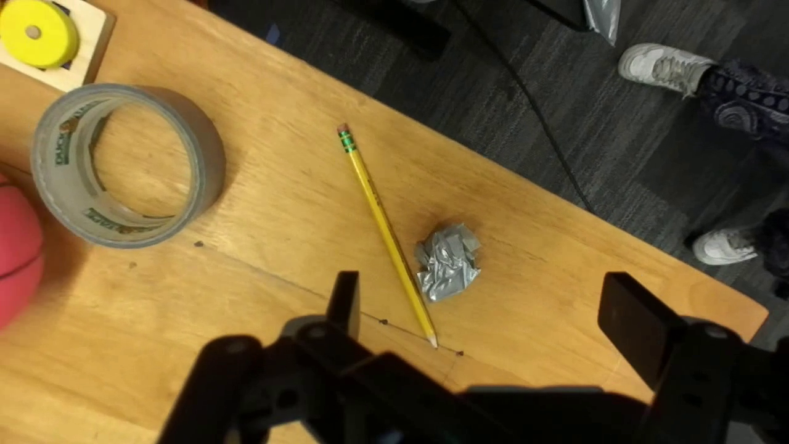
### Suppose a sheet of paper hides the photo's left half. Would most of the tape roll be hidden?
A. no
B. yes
B. yes

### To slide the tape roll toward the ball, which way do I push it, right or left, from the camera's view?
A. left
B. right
A. left

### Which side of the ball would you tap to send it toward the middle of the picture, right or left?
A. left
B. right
A. left

